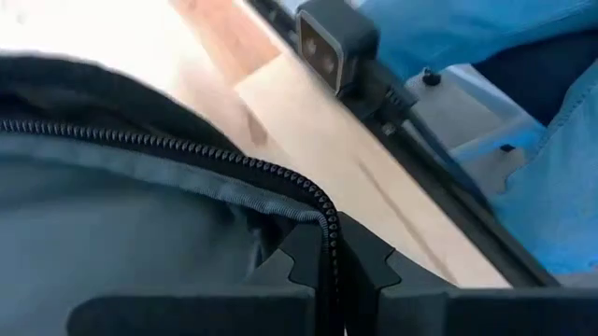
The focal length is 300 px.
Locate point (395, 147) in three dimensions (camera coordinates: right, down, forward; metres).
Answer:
(0.061, -0.015, 0.195)

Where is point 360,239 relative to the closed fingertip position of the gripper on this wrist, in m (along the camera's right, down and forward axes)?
(0.005, -0.001, -0.030)

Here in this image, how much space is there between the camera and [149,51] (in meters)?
0.253

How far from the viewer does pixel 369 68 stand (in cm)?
17.2

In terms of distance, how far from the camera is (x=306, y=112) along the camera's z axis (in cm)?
21.3

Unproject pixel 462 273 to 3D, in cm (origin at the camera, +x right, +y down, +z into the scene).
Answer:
(9.1, 5.8, 16.8)

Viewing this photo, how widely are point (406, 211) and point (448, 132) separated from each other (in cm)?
88.6

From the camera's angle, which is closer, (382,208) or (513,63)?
(382,208)

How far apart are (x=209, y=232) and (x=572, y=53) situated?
54.5cm

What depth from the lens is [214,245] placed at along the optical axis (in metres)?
0.174

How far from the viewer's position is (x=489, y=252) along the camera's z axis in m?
0.171

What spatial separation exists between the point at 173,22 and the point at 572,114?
44.2 centimetres

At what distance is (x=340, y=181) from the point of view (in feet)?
0.637

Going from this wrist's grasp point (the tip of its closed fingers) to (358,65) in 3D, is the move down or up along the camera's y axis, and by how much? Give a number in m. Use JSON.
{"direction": "up", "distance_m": 0.080}

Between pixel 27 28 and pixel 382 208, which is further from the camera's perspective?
pixel 27 28

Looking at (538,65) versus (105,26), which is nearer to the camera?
(105,26)

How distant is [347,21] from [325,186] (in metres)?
0.097

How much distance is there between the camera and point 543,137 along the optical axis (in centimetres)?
38.0

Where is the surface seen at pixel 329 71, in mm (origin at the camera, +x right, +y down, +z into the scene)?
(17, -61, 187)

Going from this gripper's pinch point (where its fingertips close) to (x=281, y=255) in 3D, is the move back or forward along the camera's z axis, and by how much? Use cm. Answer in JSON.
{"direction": "back", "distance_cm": 4.0}

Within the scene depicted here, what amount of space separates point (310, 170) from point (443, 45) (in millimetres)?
392

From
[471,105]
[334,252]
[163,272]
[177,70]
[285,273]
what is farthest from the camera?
[471,105]

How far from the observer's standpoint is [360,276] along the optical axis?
0.224 feet

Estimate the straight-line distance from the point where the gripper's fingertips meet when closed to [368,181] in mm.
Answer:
89

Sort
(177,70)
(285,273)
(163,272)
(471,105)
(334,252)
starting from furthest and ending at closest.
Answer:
(471,105) → (177,70) → (163,272) → (334,252) → (285,273)

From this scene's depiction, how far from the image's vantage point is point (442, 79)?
3.345 ft

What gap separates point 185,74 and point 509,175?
1.360ft
